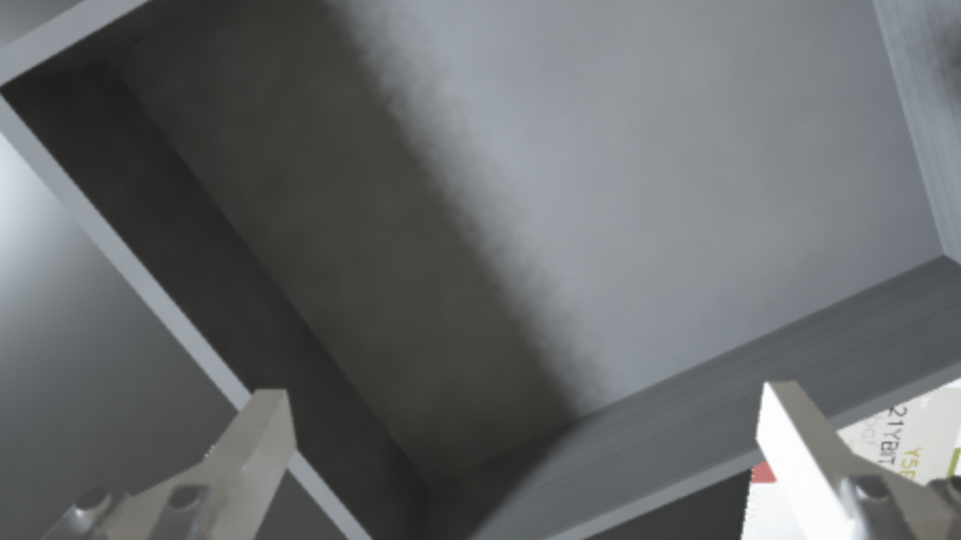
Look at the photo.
**The bin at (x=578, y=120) — how much sideways and how much up or down to line up?
Options: left by 23 millimetres / up by 30 millimetres | left by 23 millimetres / down by 30 millimetres | right by 23 millimetres / up by 30 millimetres | right by 23 millimetres / down by 30 millimetres**
right by 23 millimetres / up by 30 millimetres

**Should the hand be moved left or right to match up with the surface at (x=369, y=461)?
Options: right | left**
left

**left/right distance from the fingertips to the surface at (x=823, y=375)
Options: right by 126 millimetres | left by 126 millimetres**
right by 126 millimetres

**depth of the bin
Options: 248 millimetres | 123 millimetres | 175 millimetres | 352 millimetres**
248 millimetres

**which way in the cam pic up or down so the jaws face the surface at (x=369, y=461)
Options: down | up**
down

**How far away does the surface at (x=823, y=375) sit from the point where this was shot?
Options: 254 millimetres | 432 millimetres**
254 millimetres

**How far does the TCP still need to travel forward to reach the level of the surface at (x=369, y=461)?
Options: 182 millimetres | 103 millimetres**
103 millimetres

